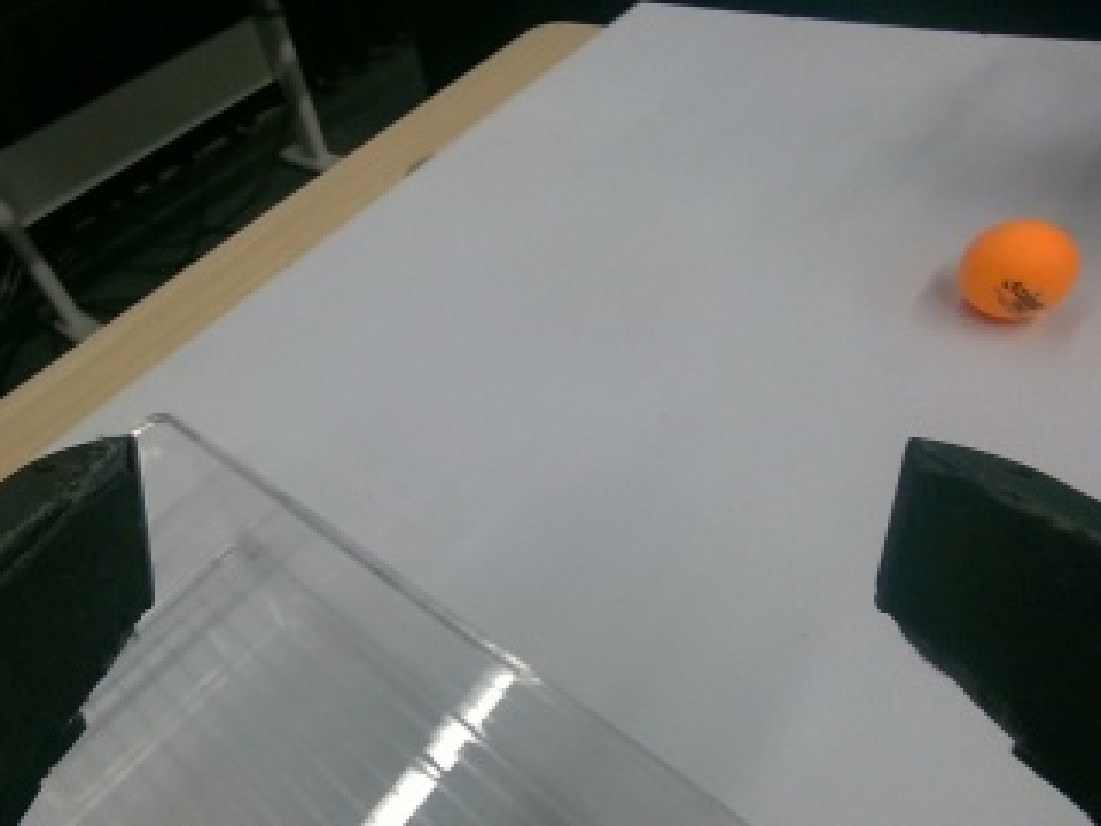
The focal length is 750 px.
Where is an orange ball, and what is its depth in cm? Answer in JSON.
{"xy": [1023, 256], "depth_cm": 29.5}
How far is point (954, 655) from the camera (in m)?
0.075
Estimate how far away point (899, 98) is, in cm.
45.0
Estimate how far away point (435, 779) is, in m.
0.237
